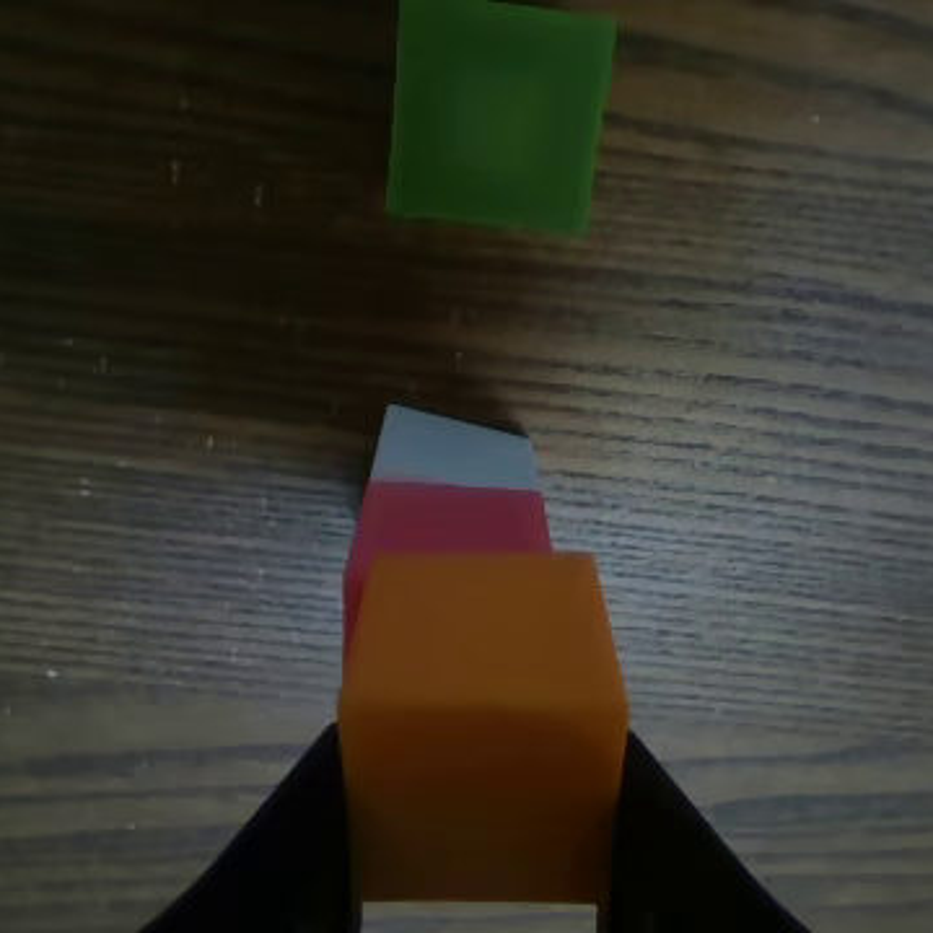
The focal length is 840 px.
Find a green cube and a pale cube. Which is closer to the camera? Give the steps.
Green cube: at (498, 110), depth ≈ 10.2 cm
Pale cube: at (454, 447), depth ≈ 13.5 cm
Comparison: 10.2 < 13.5
Answer: green cube
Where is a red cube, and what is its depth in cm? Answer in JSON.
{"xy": [447, 527], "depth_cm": 11.0}
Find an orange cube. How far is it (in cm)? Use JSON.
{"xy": [480, 726], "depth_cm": 7.7}
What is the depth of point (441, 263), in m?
0.14
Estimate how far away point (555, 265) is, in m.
0.14
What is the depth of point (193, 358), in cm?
14.0
